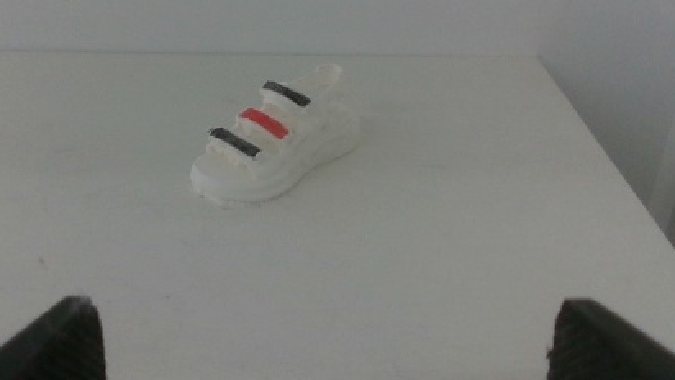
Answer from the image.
[request] Out of the surface at (212,182) and the surface at (372,140), which is closer in?
[reply] the surface at (212,182)
[request] need distance the surface at (493,266) to the surface at (376,230)
Roughly is fine. Spell it out.
[reply] seven centimetres
[request] What's the depth of the surface at (493,266) in this frame? Roughly is fine. Spell it out.
[reply] thirty-nine centimetres
[request] Can you tell if the surface at (372,336) is closer to the camera than the surface at (349,248)?
[reply] yes
[request] How far into the scene is the surface at (376,230), counting from the camera? Roughly is fine. Spell it out.
[reply] forty-two centimetres
[request] From the camera, how far is the surface at (135,254)? Roughly is fine. Spell it out.
[reply] thirty-eight centimetres
[request] Estimate the real-world distance between the surface at (212,182) and the surface at (372,140). Roughly is fine. Spell it out.
[reply] thirteen centimetres
